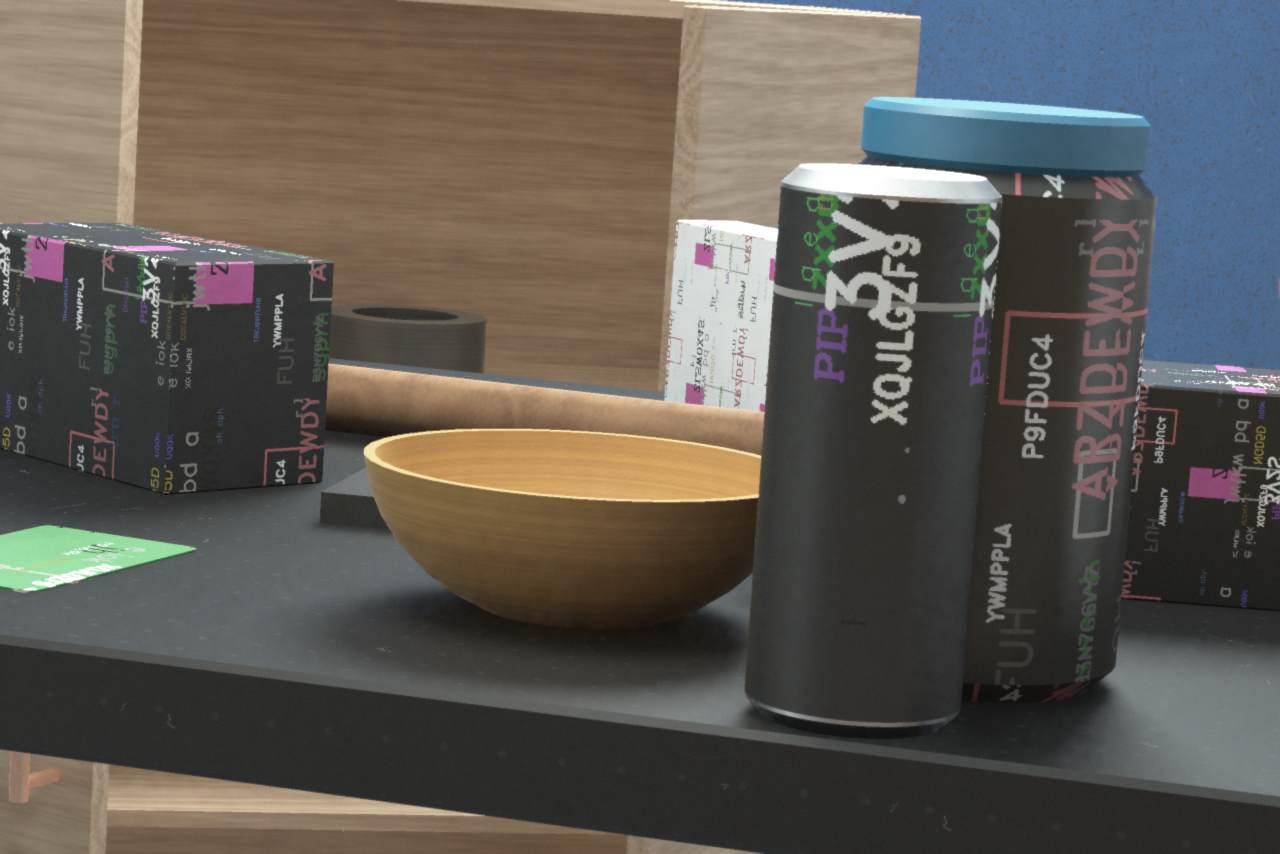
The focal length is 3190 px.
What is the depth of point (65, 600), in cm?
85.9
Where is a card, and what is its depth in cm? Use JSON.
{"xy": [72, 556], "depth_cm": 91.7}
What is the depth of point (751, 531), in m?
0.853
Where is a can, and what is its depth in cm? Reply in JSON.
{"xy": [871, 449], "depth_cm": 74.7}
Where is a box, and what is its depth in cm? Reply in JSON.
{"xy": [163, 356], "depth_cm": 103.0}
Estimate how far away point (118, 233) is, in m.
1.114
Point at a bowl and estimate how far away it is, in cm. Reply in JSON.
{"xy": [570, 536], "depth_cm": 83.1}
